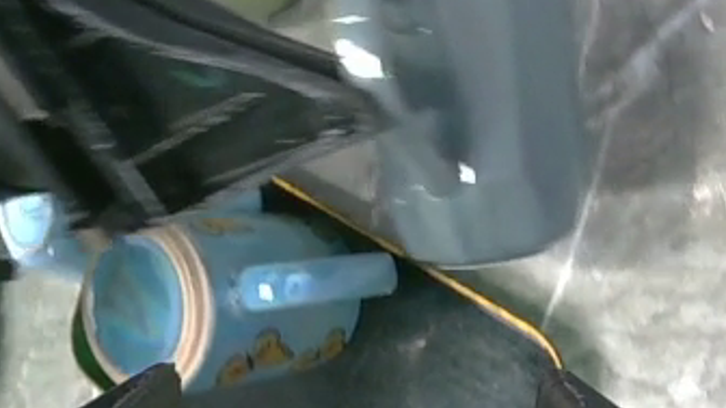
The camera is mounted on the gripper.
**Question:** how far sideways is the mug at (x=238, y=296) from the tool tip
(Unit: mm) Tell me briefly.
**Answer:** Just about 59mm to the left.

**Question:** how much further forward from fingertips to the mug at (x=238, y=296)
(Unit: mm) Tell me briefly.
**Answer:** About 145mm along the axis.

